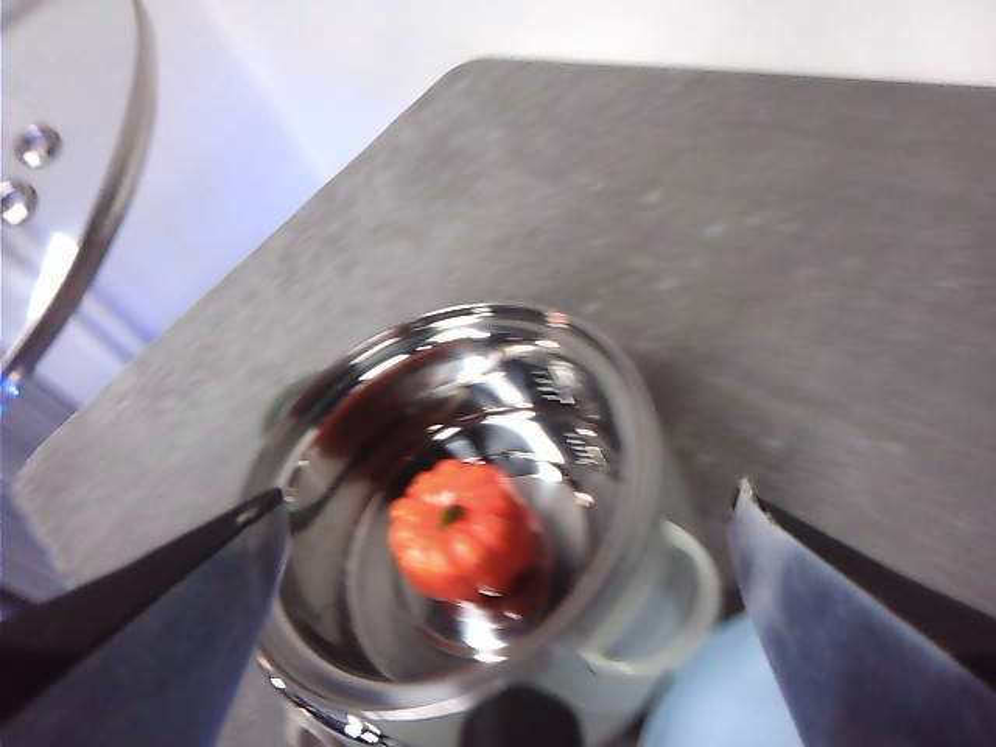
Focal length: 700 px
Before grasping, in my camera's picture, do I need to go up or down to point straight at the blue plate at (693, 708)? Down
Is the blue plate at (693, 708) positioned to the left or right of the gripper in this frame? Right
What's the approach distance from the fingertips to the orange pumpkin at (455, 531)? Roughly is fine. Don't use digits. Two hundred millimetres
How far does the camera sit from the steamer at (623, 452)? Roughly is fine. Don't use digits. Three hundred fifty-five millimetres
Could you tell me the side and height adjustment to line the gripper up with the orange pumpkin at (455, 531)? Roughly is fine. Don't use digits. Twenty-nine millimetres to the left, then one hundred forty-one millimetres down
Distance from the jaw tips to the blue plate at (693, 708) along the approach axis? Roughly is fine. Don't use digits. One hundred sixty-six millimetres
